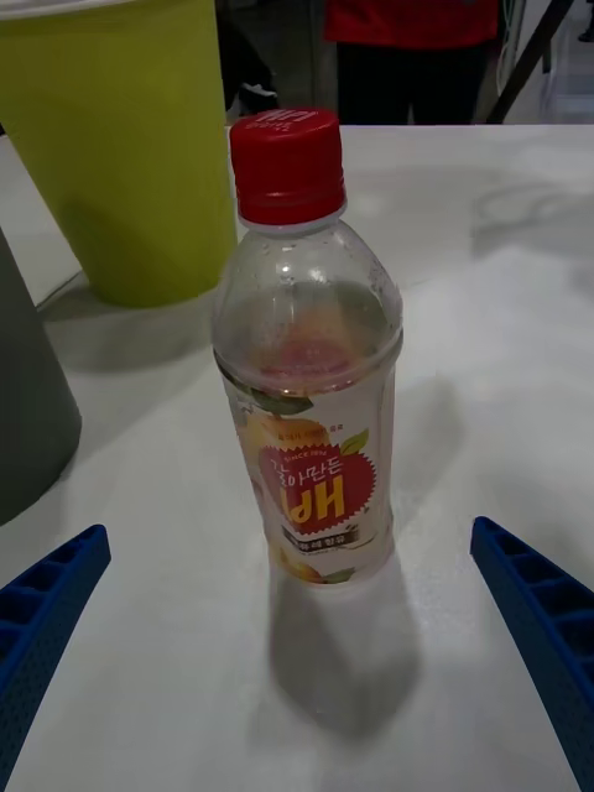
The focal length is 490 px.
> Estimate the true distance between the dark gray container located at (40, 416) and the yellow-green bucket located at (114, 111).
About 8.6 inches
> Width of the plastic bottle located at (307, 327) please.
About 2.4 inches
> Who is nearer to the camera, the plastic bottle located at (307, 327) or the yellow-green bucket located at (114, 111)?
The plastic bottle
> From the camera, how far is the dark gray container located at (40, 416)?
About 11.7 inches
